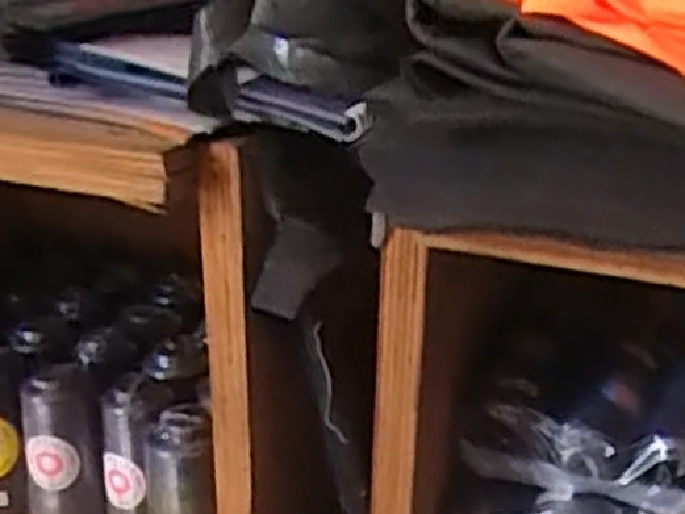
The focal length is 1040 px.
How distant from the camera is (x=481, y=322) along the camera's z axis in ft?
2.036

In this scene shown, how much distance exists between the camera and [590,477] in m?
0.558

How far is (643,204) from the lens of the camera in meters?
0.380

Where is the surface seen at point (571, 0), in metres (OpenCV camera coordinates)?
(0.084, -0.093, 0.388)

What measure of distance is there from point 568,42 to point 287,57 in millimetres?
176

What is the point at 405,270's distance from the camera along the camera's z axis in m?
0.486

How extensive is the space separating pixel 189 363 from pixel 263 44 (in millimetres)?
238

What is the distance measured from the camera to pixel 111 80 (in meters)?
0.534

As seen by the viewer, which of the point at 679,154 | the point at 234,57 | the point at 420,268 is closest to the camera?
the point at 679,154

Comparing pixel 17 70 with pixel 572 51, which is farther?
pixel 17 70

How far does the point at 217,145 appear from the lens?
1.657ft

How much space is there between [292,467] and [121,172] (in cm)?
20.4

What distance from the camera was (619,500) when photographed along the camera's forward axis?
0.554 m

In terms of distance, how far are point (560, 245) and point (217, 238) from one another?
191mm

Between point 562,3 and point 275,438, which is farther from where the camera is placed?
point 275,438

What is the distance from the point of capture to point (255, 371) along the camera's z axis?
55.4 cm

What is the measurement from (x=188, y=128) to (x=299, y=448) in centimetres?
20.2

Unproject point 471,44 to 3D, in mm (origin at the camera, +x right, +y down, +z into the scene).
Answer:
(51, -83, 415)

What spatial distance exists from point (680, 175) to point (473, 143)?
7.8 cm

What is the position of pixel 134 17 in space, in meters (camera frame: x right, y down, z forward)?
(-0.107, -0.122, 0.563)

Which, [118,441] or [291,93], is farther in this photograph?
[118,441]

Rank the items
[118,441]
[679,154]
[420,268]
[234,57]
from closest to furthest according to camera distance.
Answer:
[679,154], [420,268], [234,57], [118,441]

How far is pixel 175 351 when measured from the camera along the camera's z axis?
688mm
